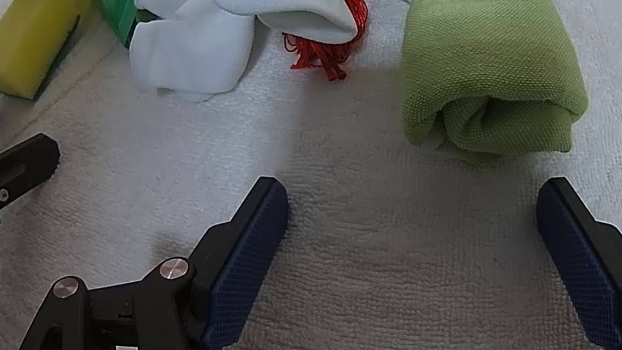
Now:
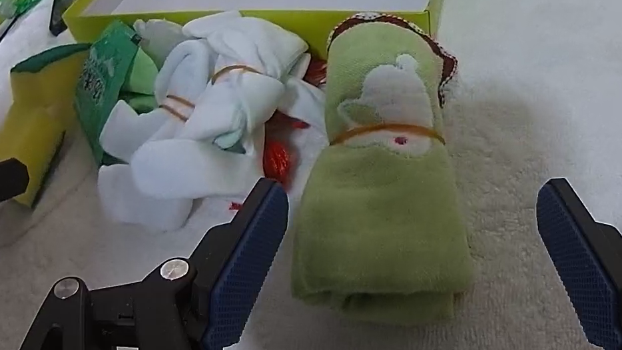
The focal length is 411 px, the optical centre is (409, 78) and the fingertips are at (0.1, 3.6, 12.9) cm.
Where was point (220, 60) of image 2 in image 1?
out of view
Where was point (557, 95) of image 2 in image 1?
out of view
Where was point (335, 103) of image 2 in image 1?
out of view
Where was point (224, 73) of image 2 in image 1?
out of view
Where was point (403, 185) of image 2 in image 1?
[522, 0]
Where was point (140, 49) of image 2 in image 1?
out of view
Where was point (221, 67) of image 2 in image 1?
out of view
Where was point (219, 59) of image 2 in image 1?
out of view
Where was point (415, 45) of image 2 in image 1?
out of view
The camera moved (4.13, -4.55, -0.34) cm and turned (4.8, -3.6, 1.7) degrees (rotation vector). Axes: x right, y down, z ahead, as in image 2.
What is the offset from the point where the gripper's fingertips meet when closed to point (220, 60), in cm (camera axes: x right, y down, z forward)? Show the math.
Same point in image 1: out of view, so can't triangulate
Estimated depth ~ 15.7 cm
Right of the camera ~ -7.8 cm
Down from the camera ~ -0.8 cm
Offset = (right, down, depth) - fingertips = (-7.8, -0.8, 15.7) - (0.1, 3.6, 12.9) = (-7.9, -4.4, 2.8) cm
Would closing now pinch that exact spot? no
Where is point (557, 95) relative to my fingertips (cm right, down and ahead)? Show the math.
Same point in image 1: out of view, so can't triangulate
Estimated depth ~ 18.8 cm
Right of the camera ~ 7.1 cm
Down from the camera ~ 0.8 cm
Offset = (right, down, depth) - fingertips = (7.1, 0.8, 18.8) - (0.1, 3.6, 12.9) = (7.0, -2.8, 5.9) cm
Would closing now pinch that exact spot? no
